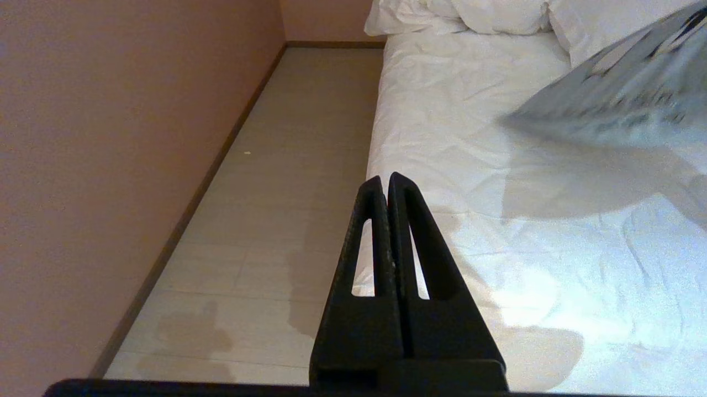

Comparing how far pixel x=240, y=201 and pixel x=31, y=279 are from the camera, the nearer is pixel x=31, y=279.
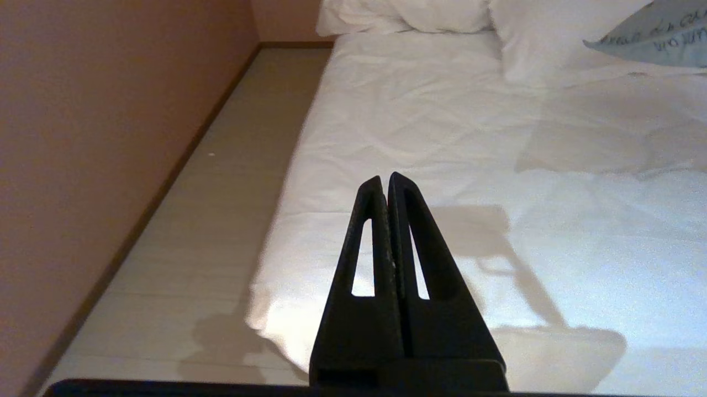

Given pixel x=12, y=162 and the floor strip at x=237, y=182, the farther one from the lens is the floor strip at x=237, y=182.
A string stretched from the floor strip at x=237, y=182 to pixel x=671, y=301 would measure 1.4 m.
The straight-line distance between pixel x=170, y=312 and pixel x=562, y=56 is 1.3 m.
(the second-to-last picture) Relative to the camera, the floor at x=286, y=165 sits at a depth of 1.6 m.
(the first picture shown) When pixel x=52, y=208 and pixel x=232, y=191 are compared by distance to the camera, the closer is pixel x=52, y=208.
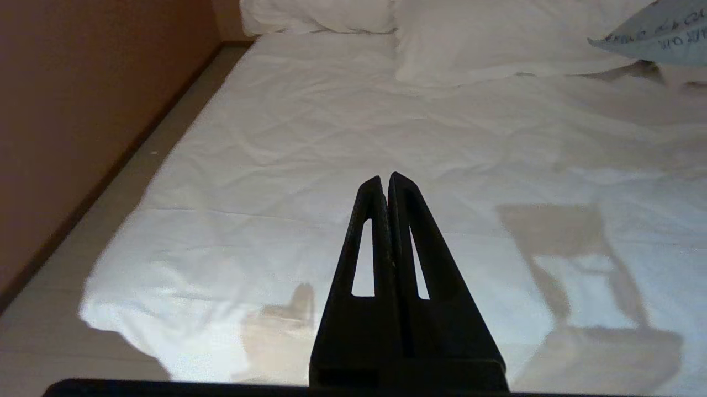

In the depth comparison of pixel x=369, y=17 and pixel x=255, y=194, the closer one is pixel x=255, y=194.
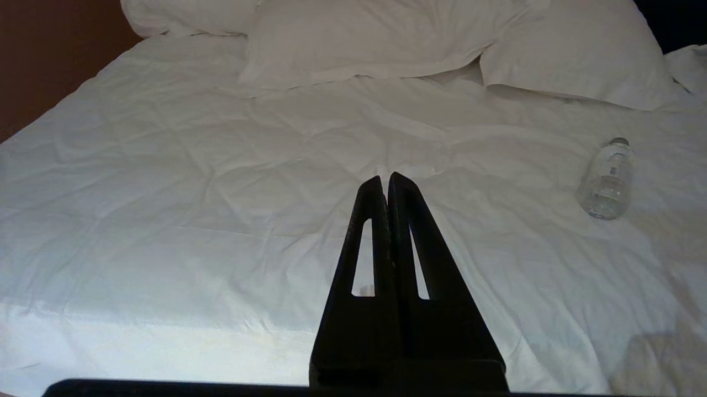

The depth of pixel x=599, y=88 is 0.8 m.
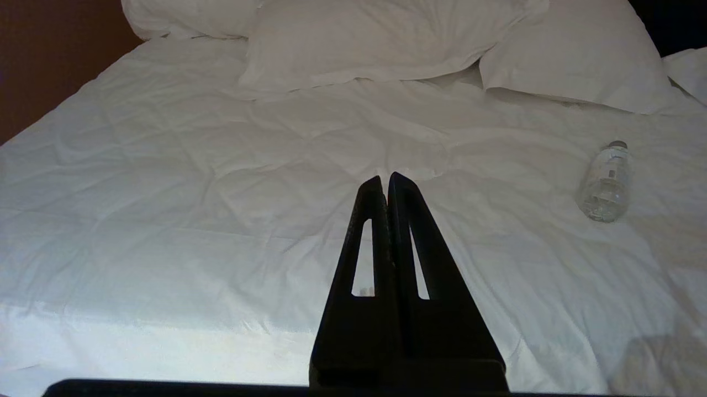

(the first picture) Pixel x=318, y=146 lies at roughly 1.7 m from the camera.
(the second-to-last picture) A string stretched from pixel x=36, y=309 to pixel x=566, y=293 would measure 0.8 m.
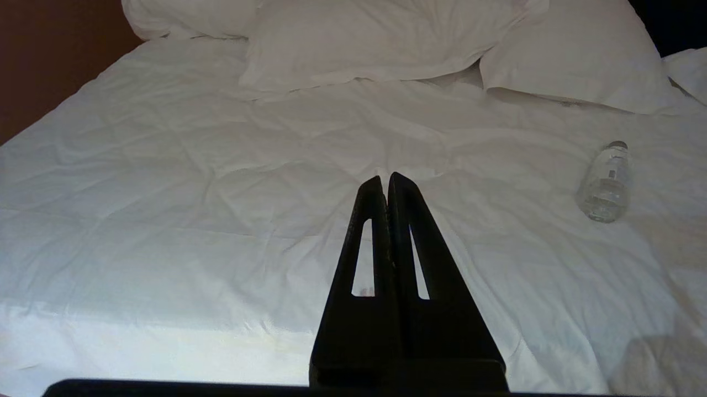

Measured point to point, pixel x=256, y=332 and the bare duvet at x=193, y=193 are 0.3 m apart.
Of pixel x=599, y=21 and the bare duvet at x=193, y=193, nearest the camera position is the bare duvet at x=193, y=193.
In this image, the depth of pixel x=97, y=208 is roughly 0.6 m.
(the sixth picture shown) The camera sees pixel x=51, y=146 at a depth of 0.8 m.
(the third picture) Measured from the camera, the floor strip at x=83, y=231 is 1.3 m away.
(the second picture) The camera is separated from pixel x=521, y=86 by 0.9 m.
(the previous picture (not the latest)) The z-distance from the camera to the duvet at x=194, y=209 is 0.6 m.
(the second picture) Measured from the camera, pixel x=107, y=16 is 1.1 m away.
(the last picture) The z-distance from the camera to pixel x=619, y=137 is 0.7 m.
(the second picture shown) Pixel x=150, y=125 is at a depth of 1.4 m.
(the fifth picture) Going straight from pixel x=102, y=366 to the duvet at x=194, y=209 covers 0.3 m.
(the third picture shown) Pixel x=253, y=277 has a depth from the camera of 0.5 m.
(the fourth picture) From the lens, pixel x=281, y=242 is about 0.6 m away.
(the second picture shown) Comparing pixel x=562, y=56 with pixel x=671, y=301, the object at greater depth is pixel x=562, y=56.
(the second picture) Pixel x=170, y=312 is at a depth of 1.1 m.
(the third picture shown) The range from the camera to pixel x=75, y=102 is 1.3 m.
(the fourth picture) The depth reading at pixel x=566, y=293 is 0.5 m.
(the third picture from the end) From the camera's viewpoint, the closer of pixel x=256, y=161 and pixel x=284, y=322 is pixel x=284, y=322.
